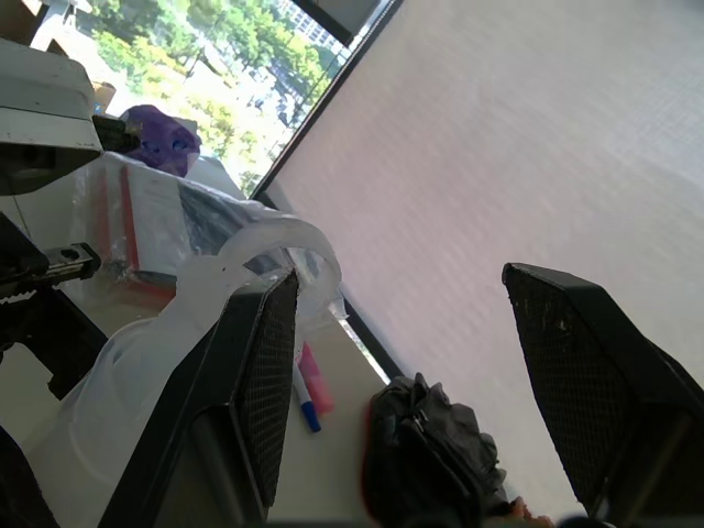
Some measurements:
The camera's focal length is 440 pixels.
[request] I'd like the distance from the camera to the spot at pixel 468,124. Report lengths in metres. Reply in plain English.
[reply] In this image, the depth of the spot at pixel 468,124 is roughly 0.754 m.
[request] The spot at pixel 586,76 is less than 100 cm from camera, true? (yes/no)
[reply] yes
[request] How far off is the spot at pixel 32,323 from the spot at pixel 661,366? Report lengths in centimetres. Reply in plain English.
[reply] Going straight from the spot at pixel 661,366 to the spot at pixel 32,323 covers 19.4 cm.
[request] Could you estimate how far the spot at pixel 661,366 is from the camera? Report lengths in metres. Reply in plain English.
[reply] Measured from the camera, the spot at pixel 661,366 is 0.062 m away.
